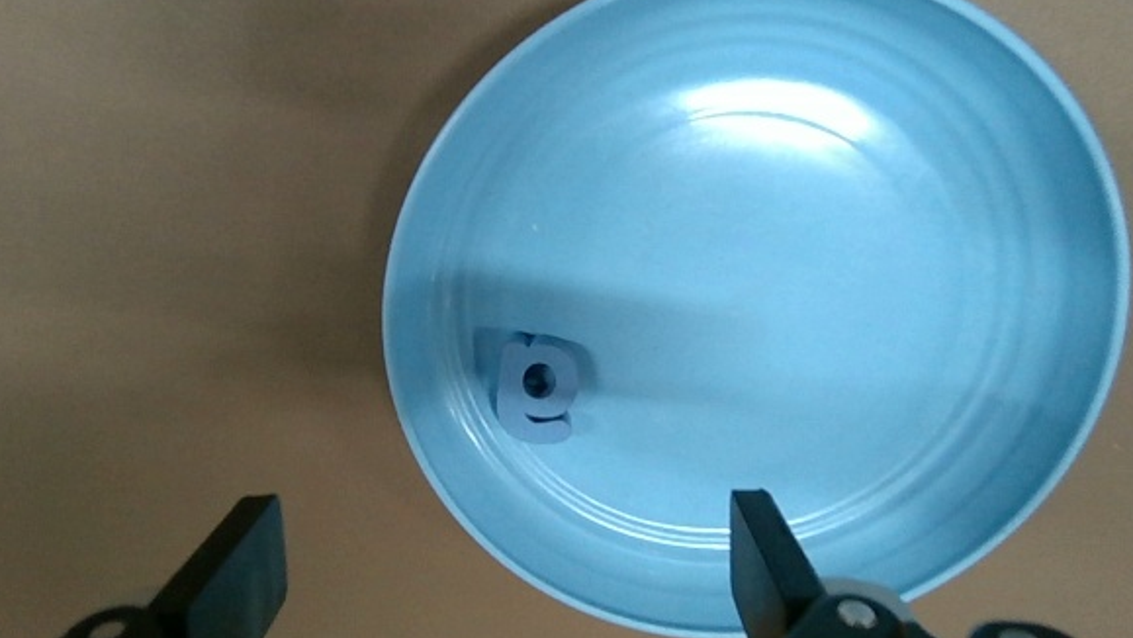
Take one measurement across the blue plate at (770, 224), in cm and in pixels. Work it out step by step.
True span ≈ 19.1 cm
Edge pixels: (391, 376), (1120, 205)
Apparent span = √((1120 − 391)² + (376 − 205)²) = 749 px
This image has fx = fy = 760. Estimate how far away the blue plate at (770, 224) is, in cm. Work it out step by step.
Depth = focal length × true span ÷ apparent span = 760 × 19.1 ÷ 749 = 19.4 cm
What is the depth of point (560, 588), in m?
0.223
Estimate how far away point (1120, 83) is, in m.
0.204
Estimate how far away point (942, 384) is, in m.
0.221
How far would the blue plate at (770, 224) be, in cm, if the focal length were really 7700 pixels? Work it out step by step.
Depth = focal length × true span ÷ apparent span = 7700 × 19.1 ÷ 749 = 196.4 cm
